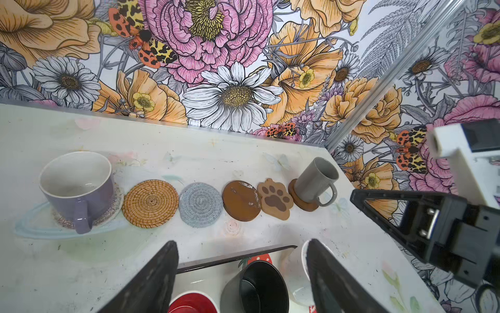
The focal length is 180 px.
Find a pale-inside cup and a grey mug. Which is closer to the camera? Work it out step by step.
Pale-inside cup: at (77, 172), depth ≈ 31.9 cm
Grey mug: at (318, 177), depth ≈ 48.5 cm
Compare the depths: 31.9 < 48.5
Closer to the camera: pale-inside cup
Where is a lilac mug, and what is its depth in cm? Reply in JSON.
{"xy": [77, 188], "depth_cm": 33.6}
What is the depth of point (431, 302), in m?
0.482
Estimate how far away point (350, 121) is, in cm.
81.9
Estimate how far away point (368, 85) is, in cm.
72.3
